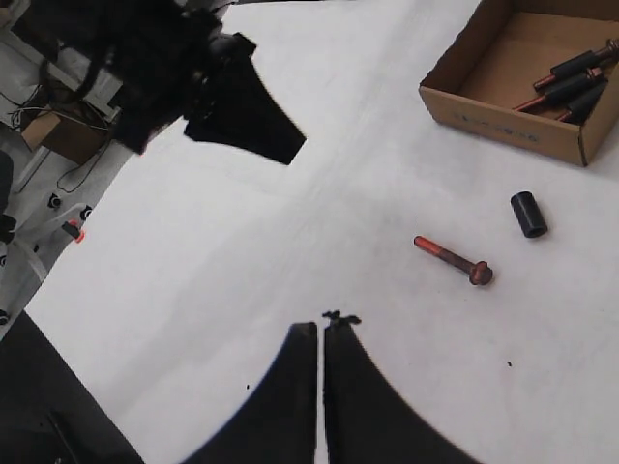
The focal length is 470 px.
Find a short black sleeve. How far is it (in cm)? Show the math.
Position in the image: (529, 215)
Edge pixels: (517, 193), (539, 237)
Apparent size = √((539 - 517)² + (237 - 193)²) = 49 px
Physical size ≈ 3.9 cm
Distance = focal length · physical size / apparent size = 470 · 3.9 / 49 = 37.4 cm
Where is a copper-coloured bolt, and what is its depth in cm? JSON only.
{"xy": [454, 261], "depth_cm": 39.5}
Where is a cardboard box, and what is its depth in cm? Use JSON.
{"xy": [503, 121], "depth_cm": 40.4}
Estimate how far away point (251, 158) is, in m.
0.608
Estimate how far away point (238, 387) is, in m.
0.461
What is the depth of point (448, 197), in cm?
43.8
